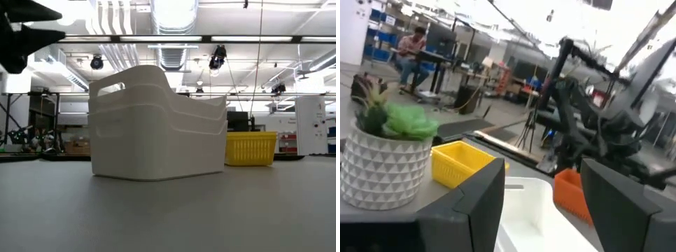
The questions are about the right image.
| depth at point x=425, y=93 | 15 ft |
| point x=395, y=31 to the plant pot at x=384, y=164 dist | 18 ft |
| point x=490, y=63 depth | 17 ft |
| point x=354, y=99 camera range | 11 ft |
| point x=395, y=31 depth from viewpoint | 16 ft |
